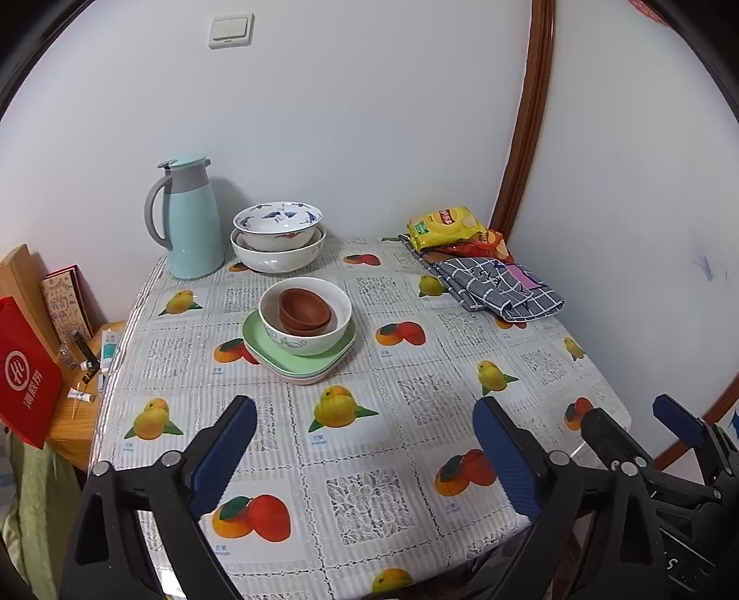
Estimate depth: point (470, 554).
A: 4 inches
B: 8 inches
B
Not the pixel distance, the real one: how far is point (515, 146) from point (317, 118)?
A: 23 inches
B: 3 inches
C: 11 inches
D: 5 inches
A
Along the viewing direction, how far away is point (458, 555)?
A: 4 inches
B: 1 inch
C: 2 inches
D: 8 inches
D
depth of point (548, 215)
A: 45 inches
B: 15 inches
C: 8 inches
D: 26 inches
D
How far does point (204, 400) lie from the point of view of this shot?
A: 6 inches
B: 2 inches
C: 3 inches
D: 12 inches
D
I want to know how far point (317, 118) is from the camera.
A: 20 inches
B: 35 inches
A
Tell me the distance between point (204, 400) and point (458, 555).
A: 14 inches
B: 10 inches
A
